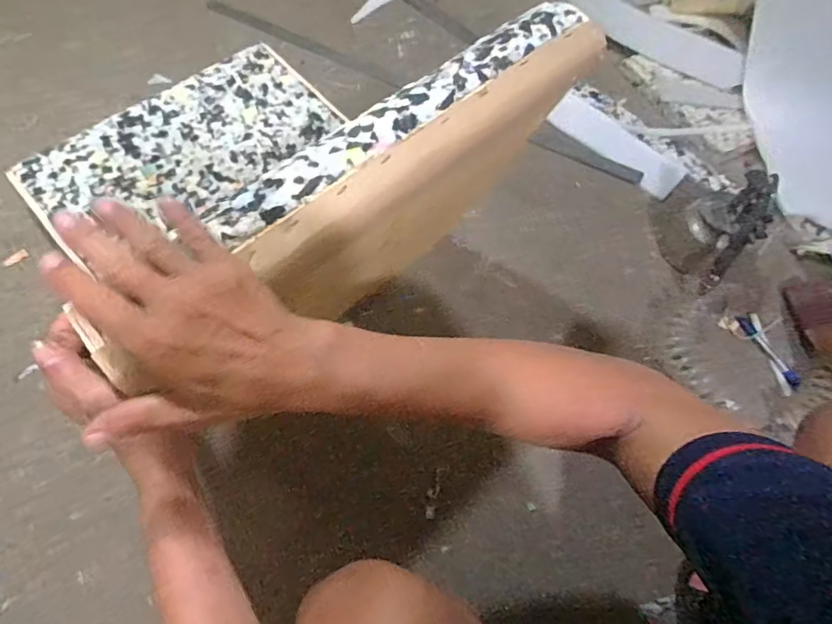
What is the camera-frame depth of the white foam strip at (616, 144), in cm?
105.7
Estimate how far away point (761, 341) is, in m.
0.85
